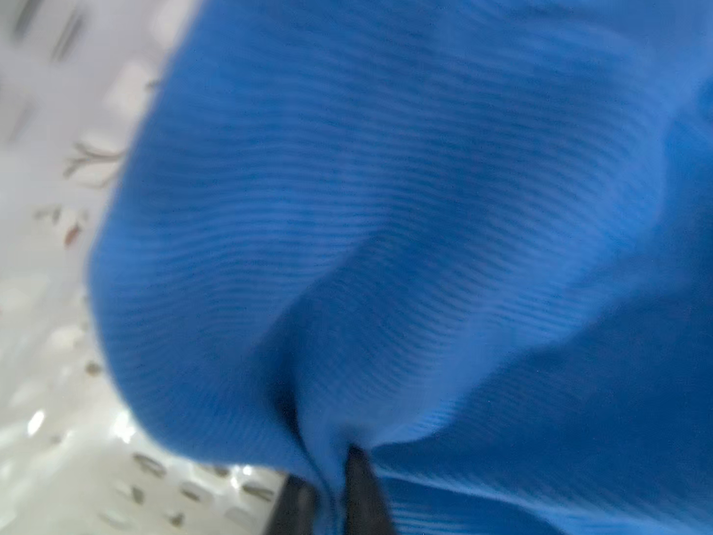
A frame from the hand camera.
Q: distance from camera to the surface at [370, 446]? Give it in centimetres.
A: The surface at [370, 446] is at a depth of 9.5cm.
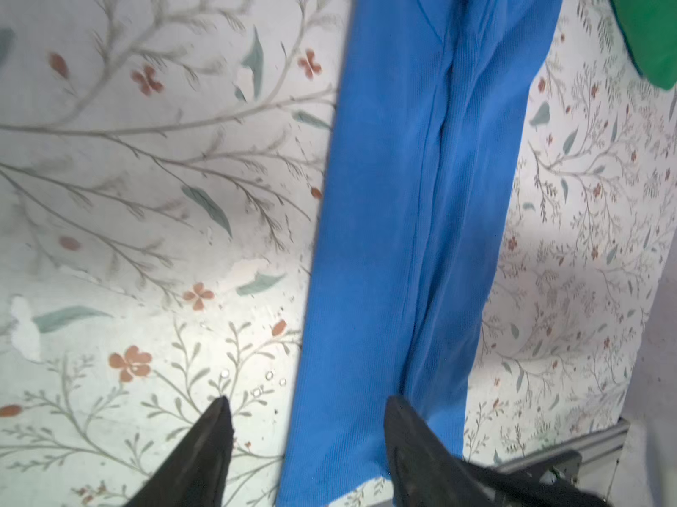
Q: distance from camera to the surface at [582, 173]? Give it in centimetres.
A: The surface at [582, 173] is at a depth of 34.3cm.
